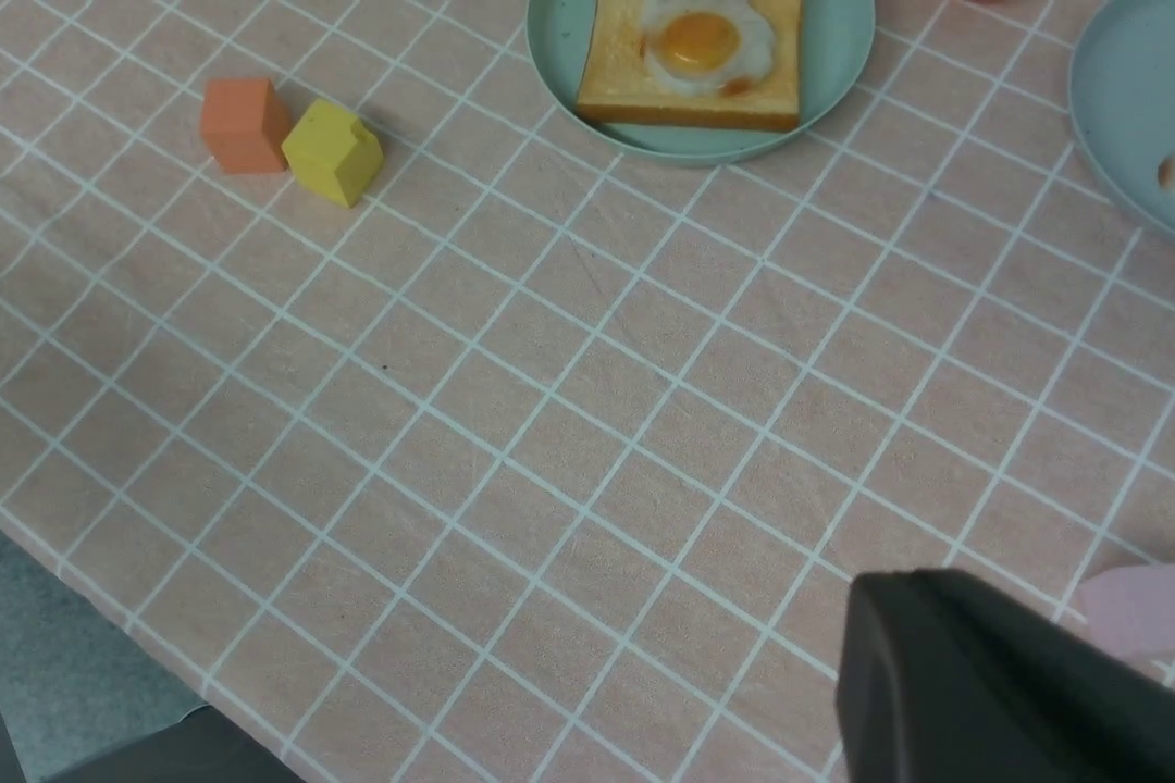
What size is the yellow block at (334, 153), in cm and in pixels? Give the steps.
Actual size ≈ 4.7 cm
Endpoints: (295, 126), (371, 179)
Apparent size = sqrt((371 - 295)^2 + (179 - 126)^2) = 93 px
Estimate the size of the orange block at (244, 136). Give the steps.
Actual size ≈ 4.9 cm
Endpoints: (243, 78), (246, 171)
Apparent size = sqrt((246 - 243)^2 + (171 - 78)^2) = 93 px
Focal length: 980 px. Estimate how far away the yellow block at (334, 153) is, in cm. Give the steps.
Depth = focal length * actual size / apparent size = 980 * 4.7 / 93 = 49.5 cm
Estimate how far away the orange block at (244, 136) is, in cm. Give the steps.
Depth = focal length * actual size / apparent size = 980 * 4.9 / 93 = 51.6 cm
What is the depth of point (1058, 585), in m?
0.430
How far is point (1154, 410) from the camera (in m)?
0.453
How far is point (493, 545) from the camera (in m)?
0.461
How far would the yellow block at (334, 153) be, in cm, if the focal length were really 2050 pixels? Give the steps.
Depth = focal length * actual size / apparent size = 2050 * 4.7 / 93 = 103.6 cm
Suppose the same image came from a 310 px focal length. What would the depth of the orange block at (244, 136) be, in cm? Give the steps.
Depth = focal length * actual size / apparent size = 310 * 4.9 / 93 = 16.3 cm
